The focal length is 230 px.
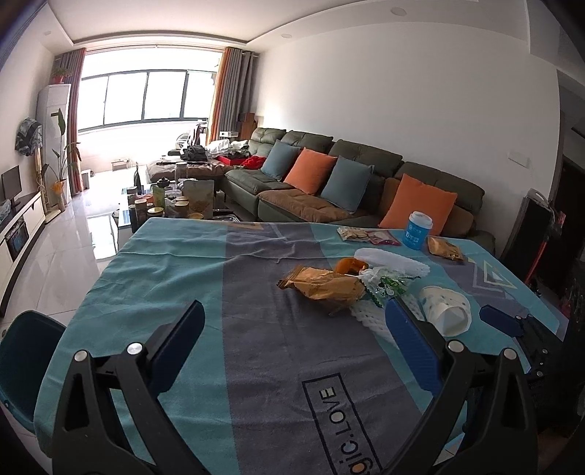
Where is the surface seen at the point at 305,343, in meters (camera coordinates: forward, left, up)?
(0.213, -0.011, -0.110)

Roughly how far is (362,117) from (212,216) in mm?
1661

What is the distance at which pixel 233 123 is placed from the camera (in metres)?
3.29

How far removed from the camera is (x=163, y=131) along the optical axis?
374.8 centimetres

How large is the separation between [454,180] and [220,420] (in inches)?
66.71

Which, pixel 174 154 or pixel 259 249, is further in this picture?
pixel 174 154

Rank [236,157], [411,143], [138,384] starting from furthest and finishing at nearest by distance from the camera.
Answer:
[236,157], [411,143], [138,384]

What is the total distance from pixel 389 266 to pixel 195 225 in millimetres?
345

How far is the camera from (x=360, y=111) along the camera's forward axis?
6.152 ft

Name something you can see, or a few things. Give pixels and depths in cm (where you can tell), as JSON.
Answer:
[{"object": "cluttered coffee table", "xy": [172, 205], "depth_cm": 96.2}, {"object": "dark teal bin", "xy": [26, 358]}, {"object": "gold bag", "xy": [324, 285], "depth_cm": 25.6}, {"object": "sofa", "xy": [379, 193], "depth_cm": 157.5}]

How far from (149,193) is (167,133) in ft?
12.16

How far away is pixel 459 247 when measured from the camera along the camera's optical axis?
48.6cm

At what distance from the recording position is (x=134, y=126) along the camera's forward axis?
329.9cm

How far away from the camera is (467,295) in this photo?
317mm

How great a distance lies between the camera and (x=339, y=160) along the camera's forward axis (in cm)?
171.9

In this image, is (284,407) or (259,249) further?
(259,249)

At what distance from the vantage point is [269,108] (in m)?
2.96

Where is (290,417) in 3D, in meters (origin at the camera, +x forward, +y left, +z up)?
(0.136, 0.004, -0.145)
